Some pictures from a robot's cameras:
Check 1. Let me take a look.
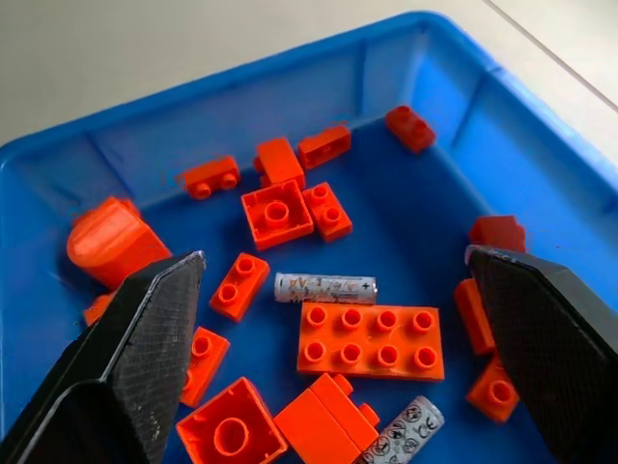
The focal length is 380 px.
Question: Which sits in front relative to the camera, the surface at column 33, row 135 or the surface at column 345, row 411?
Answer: The surface at column 345, row 411

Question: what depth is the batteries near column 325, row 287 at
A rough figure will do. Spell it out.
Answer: Eighteen centimetres

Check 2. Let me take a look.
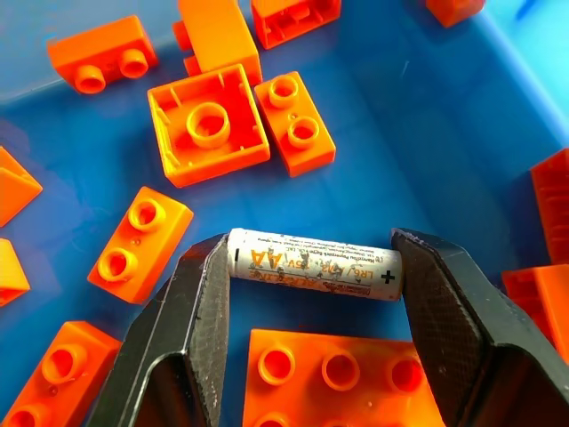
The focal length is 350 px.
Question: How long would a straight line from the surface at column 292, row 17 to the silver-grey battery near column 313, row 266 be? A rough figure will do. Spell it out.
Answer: Nine centimetres

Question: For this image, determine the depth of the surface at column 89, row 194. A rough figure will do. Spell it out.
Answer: Twelve centimetres

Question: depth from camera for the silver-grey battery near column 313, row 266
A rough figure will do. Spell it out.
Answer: Nine centimetres

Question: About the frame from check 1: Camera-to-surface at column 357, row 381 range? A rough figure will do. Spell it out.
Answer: Sixteen centimetres

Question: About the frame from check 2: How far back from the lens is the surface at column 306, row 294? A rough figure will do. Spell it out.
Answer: Eleven centimetres

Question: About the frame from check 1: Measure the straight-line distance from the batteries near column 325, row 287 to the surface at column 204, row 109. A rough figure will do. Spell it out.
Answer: Eleven centimetres

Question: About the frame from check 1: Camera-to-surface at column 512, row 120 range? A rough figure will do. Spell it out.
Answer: Seventeen centimetres

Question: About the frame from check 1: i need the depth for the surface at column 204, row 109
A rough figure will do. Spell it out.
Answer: Twenty centimetres

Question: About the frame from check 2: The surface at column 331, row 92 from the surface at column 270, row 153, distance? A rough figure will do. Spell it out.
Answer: Three centimetres

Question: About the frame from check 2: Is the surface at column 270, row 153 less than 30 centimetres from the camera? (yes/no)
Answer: Yes

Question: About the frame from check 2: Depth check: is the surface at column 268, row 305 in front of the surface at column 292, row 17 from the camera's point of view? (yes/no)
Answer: Yes

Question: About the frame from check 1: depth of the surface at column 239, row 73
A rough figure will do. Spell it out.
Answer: Nineteen centimetres

